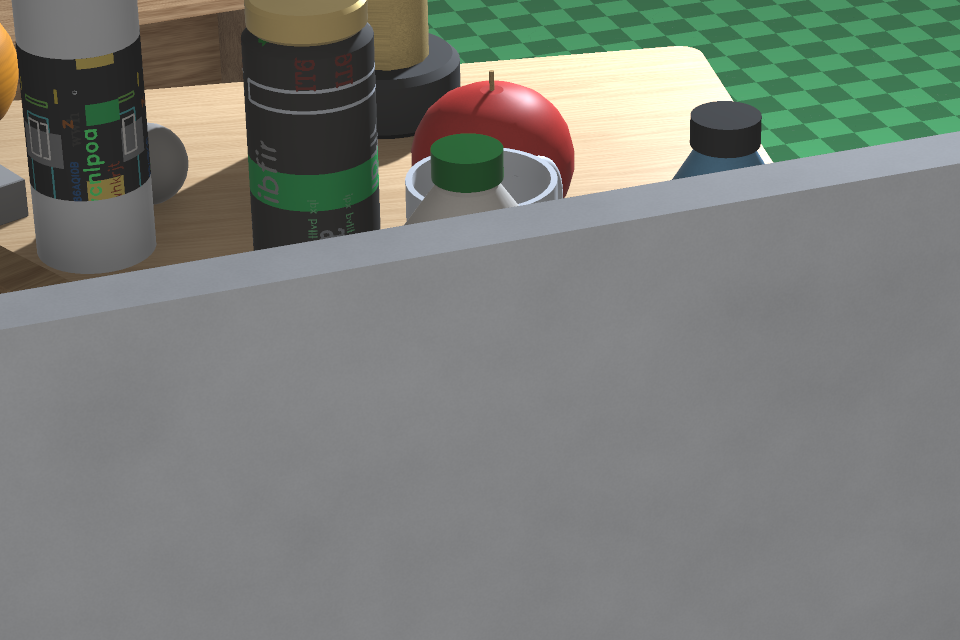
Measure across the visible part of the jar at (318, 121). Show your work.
Physical span ~ 6.1 cm
Opposite edges: (246, 125), (376, 119)
Span in the image = sqrt((376 - 246)**2 + (125 - 119)**2) = 130 px
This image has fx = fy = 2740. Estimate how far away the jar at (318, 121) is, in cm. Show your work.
Depth = focal length * physical span / span in the image = 2740 * 6.1 / 130 = 128.6 cm
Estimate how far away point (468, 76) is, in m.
1.571
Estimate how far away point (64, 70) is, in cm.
130.7
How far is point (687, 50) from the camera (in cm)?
160.0
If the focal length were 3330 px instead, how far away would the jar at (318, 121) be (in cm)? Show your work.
Depth = focal length * physical span / span in the image = 3330 * 6.1 / 130 = 156.3 cm
